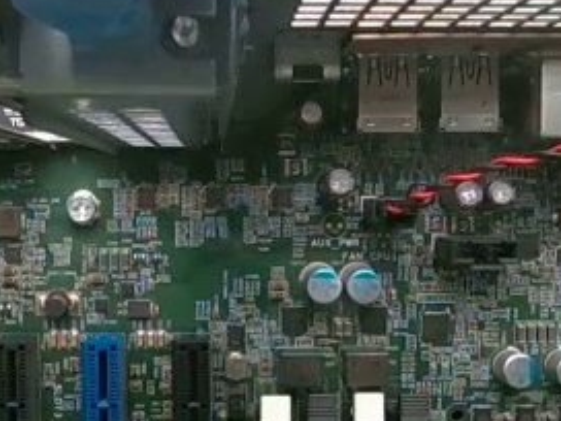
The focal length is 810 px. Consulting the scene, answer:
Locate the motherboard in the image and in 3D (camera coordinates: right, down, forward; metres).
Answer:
(188, 263), at (-0.022, 0.012, 0.192)

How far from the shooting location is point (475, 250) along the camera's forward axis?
0.618 feet

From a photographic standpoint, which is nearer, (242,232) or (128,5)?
(128,5)

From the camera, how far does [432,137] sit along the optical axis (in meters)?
0.194

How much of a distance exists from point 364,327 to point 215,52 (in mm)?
123

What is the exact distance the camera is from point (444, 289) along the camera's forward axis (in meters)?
0.197

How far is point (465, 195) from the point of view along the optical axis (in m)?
0.185

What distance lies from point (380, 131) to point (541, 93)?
33 mm

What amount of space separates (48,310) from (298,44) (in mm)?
84

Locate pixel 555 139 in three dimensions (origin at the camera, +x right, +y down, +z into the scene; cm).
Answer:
(5.7, -1.5, 17.4)

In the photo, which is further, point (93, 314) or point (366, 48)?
point (93, 314)

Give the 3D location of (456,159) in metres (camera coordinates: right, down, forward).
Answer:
(0.041, -0.012, 0.196)

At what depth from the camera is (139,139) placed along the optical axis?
0.506ft

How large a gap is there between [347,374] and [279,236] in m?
0.036

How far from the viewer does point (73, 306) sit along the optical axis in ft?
0.620

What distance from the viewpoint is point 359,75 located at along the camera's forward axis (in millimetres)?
177

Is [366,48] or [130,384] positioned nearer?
[366,48]

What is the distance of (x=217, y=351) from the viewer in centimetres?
19.3
